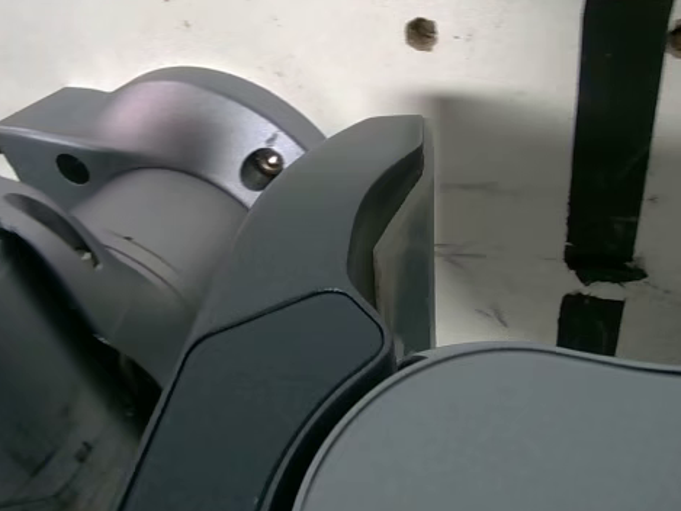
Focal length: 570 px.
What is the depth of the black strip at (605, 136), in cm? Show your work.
Real size: about 1.9 cm
Edges: (573, 134), (651, 140)
Apparent size = sqrt((651 - 573)^2 + (140 - 134)^2) = 78 px
Depth = focal length * real size / apparent size = 570 * 1.9 / 78 = 13.9 cm
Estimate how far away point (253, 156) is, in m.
0.17
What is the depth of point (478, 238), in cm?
17.7
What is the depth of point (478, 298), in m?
0.19
